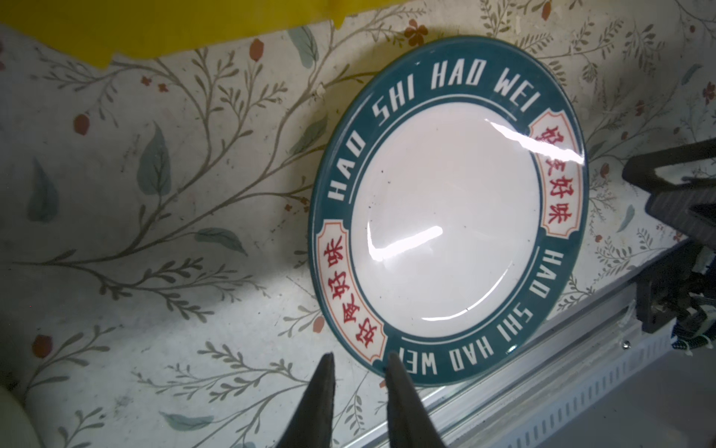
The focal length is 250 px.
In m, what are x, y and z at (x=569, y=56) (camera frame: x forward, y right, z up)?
(0.186, 0.156, 0.116)

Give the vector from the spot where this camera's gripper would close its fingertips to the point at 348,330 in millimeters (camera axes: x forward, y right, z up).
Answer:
(52, -5, -7)

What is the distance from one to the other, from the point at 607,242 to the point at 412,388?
10.71 inches

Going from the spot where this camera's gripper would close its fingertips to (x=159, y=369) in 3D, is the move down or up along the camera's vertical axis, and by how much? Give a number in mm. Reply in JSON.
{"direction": "down", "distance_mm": 24}

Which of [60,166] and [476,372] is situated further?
[476,372]

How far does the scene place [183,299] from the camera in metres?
0.14

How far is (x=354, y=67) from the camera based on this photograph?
143 mm

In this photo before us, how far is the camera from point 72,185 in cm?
11.3

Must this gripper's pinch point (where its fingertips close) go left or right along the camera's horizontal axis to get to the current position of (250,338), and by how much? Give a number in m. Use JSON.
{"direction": "left", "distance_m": 0.064}

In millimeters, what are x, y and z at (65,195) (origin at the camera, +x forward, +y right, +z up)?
(113, -132, 12)

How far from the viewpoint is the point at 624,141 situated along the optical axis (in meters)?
0.22

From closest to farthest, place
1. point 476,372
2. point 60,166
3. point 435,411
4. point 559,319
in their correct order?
1. point 60,166
2. point 476,372
3. point 435,411
4. point 559,319

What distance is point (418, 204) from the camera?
0.544 feet

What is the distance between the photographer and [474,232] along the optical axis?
18.3 centimetres

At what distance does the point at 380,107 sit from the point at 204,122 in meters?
0.09

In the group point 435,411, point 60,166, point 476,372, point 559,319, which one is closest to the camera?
point 60,166

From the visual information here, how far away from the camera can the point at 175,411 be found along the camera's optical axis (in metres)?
0.14

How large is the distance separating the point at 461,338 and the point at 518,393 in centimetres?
11.3

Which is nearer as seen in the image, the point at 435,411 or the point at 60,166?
the point at 60,166

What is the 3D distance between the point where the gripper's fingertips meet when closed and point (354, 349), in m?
0.06

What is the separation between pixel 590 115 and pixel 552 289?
0.13m

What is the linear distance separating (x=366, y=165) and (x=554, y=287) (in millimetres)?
174

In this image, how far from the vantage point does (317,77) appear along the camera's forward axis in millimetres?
137

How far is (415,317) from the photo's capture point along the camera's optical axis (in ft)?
0.58

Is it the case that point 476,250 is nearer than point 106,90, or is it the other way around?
point 106,90

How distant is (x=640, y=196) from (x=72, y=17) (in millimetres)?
410

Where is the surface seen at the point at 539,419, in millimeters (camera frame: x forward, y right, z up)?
(250, 181, -182)
